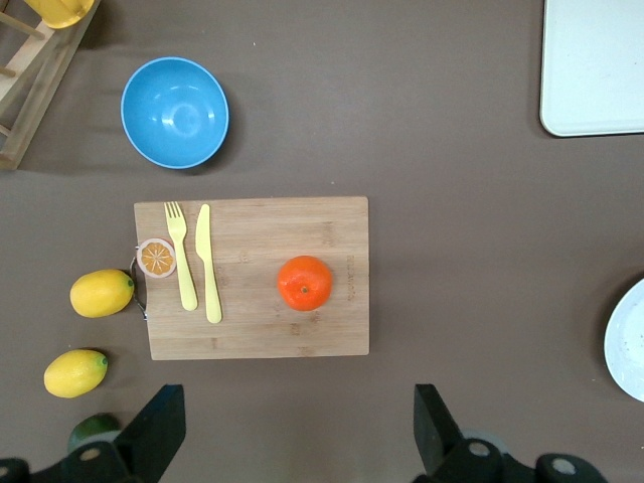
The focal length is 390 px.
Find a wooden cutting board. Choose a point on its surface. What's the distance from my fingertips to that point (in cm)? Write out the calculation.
Where the fingertips would meet: at (300, 393), depth ≈ 16.4 cm
Wooden cutting board: at (258, 233), depth ≈ 55.6 cm
Ahead = object depth − fingertip depth = 55.6 − 16.4 = 39.2 cm
Right of the fingertips ≈ -8.5 cm
Down from the fingertips ≈ -7.9 cm
Straight-line distance = √(ahead² + right² + down²) = √(39.2² + (-8.5)² + (-7.9)²) = 40.9 cm
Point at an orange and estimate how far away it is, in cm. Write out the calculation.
Position in the image: (305, 279)
Edges: (278, 283), (332, 283)
Apparent span = 332 − 278 = 54 px
Actual span ≈ 7.2 cm
Depth = focal length × actual span / apparent span = 390 × 7.2 / 54 = 52.0 cm
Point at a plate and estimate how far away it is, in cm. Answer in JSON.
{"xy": [625, 331], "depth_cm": 58.5}
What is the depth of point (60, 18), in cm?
45.4
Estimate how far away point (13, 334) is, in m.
0.59
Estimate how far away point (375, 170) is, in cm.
55.5
